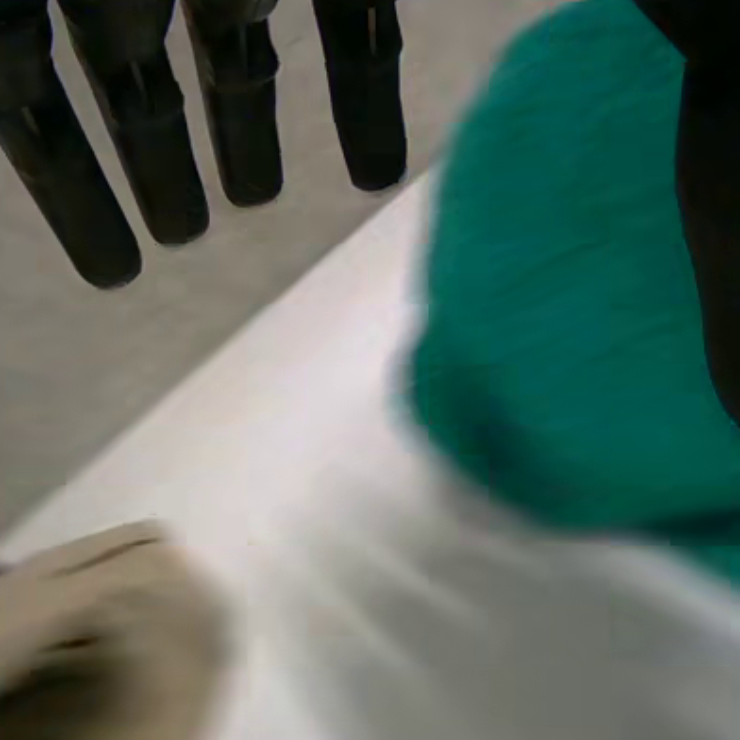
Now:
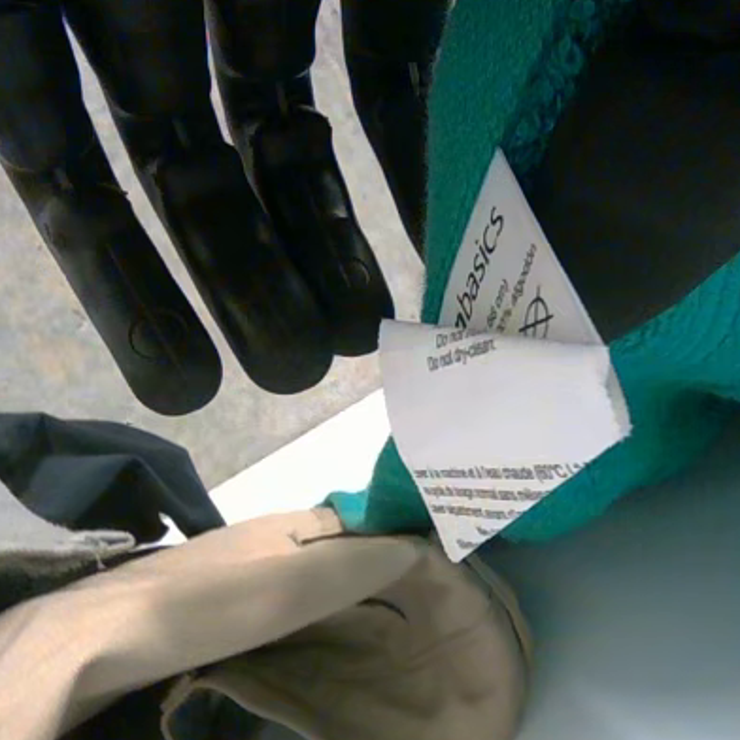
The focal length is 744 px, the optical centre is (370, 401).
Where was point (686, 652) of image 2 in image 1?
[344, 631]
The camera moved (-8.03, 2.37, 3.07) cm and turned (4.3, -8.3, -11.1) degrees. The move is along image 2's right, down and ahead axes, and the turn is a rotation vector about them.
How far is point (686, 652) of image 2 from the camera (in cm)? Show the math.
In image 1: (344, 631)
Lens distortion: small
With the camera's turn undone = (344, 631) rotated by (-4.3, 8.3, 11.1) degrees = (402, 695)
Disparity in x = 402 - 686 = -284 px
Pixels from centre = 402 - 370 = 32 px
Depth = (focal length * move right - pixels from centre * move ahead) / disparity = (744 * (-8.03) - 32 * 3.07) / (-284) = (-5974.32 - 98.24) / (-284) = -6072.56 / (-284) = 21.4 cm
